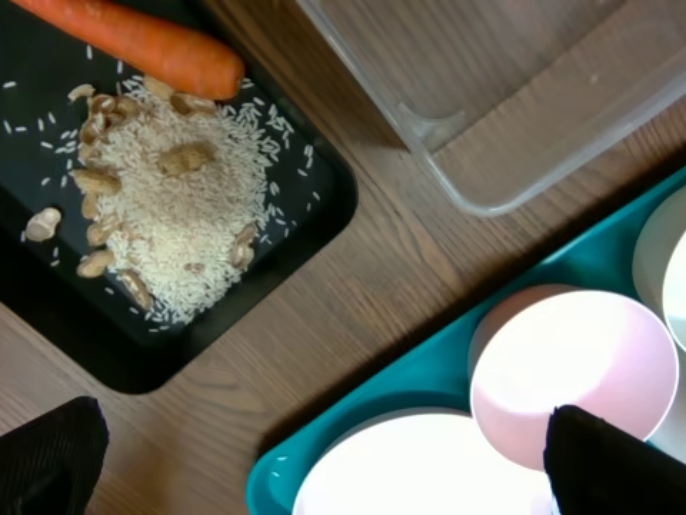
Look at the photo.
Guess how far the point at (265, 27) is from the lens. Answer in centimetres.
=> Looks like 24.7 centimetres.
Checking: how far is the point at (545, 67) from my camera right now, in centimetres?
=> That's 26.5 centimetres.
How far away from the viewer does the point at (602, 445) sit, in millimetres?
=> 79 millimetres from the camera.
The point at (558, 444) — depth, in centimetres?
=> It's roughly 9.3 centimetres from the lens.
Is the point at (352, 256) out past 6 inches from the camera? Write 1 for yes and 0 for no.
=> 1
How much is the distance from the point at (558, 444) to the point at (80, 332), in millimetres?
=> approx 266 millimetres
